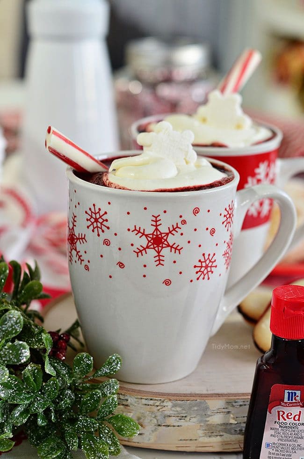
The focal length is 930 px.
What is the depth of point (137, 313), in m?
0.493
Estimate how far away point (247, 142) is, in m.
0.586
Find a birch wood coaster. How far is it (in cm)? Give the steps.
Pixel: (190, 396)
Edges: (46, 329), (246, 411)
Size in the image = sqrt((246 - 46)^2 + (411 - 329)^2) = 216 px
Real size: about 11.6 cm
Distance = focal length * real size / size in the image = 930 * 11.6 / 216 = 49.9 cm
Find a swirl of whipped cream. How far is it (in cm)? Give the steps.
Pixel: (220, 122)
Edges: (151, 124), (271, 131)
Size in the image = sqrt((271 - 151)^2 + (131 - 124)^2) = 120 px
Real size: about 7.6 cm
Distance = focal length * real size / size in the image = 930 * 7.6 / 120 = 58.9 cm
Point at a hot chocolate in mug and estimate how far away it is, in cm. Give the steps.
Pixel: (160, 269)
Edges: (85, 337), (271, 185)
Size in the image = sqrt((271 - 85)^2 + (337 - 185)^2) = 240 px
Real size: about 12.6 cm
Distance = focal length * real size / size in the image = 930 * 12.6 / 240 = 48.8 cm
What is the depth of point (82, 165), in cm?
50.4
